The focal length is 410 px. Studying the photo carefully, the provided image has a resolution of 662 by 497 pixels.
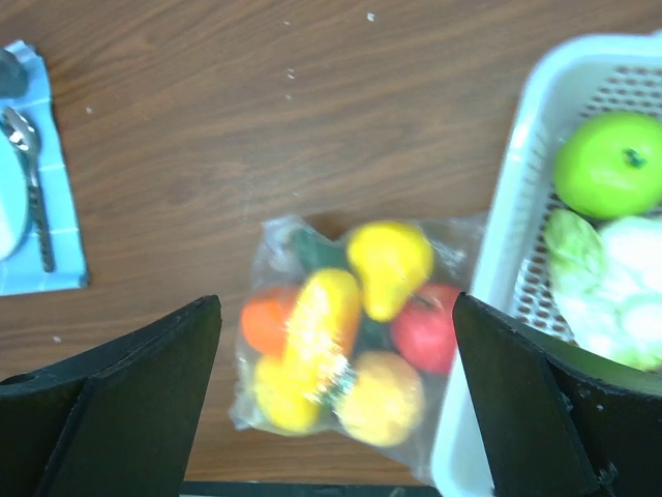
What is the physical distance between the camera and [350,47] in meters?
0.387

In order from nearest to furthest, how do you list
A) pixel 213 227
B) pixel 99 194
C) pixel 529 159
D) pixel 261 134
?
pixel 529 159, pixel 261 134, pixel 213 227, pixel 99 194

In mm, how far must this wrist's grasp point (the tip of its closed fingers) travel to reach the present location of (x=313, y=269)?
206

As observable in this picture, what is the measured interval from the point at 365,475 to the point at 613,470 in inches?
17.66

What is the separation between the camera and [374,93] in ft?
1.271

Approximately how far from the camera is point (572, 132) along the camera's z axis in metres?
0.303

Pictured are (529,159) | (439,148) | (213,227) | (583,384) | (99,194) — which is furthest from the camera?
(99,194)

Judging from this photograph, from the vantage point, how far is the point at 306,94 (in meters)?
0.408

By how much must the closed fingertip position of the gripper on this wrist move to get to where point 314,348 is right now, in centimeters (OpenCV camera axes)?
(-1.9, 5.9, 18.6)

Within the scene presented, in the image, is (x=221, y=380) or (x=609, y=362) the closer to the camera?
(x=609, y=362)

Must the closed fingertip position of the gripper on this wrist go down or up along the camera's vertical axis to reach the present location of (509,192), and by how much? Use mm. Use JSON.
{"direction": "up", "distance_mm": 60}

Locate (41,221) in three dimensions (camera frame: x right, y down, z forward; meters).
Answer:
(-0.396, -0.045, 0.535)

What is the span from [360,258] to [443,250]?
94mm

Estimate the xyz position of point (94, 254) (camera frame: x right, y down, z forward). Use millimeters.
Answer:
(-320, -1, 527)

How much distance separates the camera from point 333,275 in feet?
1.107

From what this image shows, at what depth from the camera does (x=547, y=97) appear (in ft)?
0.840

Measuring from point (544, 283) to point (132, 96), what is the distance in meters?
0.485

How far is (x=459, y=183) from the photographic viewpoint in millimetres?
377

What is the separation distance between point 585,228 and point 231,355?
0.391 m

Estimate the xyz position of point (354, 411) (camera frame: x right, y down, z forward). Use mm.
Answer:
(13, 133, 345)

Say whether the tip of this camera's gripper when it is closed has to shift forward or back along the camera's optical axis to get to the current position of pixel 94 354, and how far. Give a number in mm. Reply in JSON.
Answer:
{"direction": "back", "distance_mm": 60}

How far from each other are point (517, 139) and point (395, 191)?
147mm

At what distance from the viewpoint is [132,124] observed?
0.476 metres

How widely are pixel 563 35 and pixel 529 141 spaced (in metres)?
0.146

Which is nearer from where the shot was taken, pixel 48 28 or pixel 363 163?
pixel 363 163

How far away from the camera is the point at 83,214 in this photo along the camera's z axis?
0.523 m

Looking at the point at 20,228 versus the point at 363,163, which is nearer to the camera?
the point at 363,163
